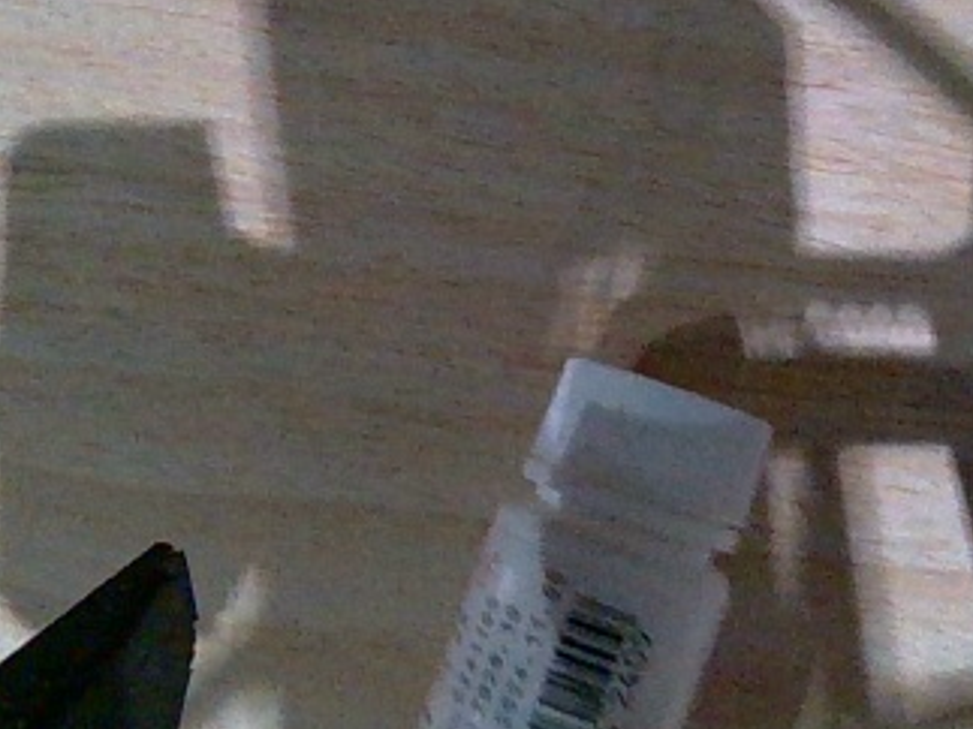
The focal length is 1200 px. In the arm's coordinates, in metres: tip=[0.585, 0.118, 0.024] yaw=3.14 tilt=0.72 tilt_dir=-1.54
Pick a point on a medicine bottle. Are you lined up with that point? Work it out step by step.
Medicine bottle: pixel (585, 643)
Where the gripper would land if lowered vertically: (657, 588)
Gap right in the image ≈ -0.008 m
Gap up in the image ≈ -0.005 m
Image right, in the arm's axes = (cos(yaw), sin(yaw)) = (cos(3.14), sin(3.14)) = (-1.000, 0.002)
Image up, in the arm's axes = (-sin(yaw), cos(yaw)) = (-0.002, -1.000)
Move = gap right * image right + gap up * image up = -0.008 * (-1.000, 0.002) + (-0.005) * (-0.002, -1.000) = (0.008, 0.005) m
Goal = tip + move = (0.585, 0.118) + (0.008, 0.005) = (0.593, 0.123) m
Distance to move = sqrt(0.008^2 + 0.005^2) = 0.009 m
Lined up (within 0.02 m)? 0.009 < 0.02, so yes
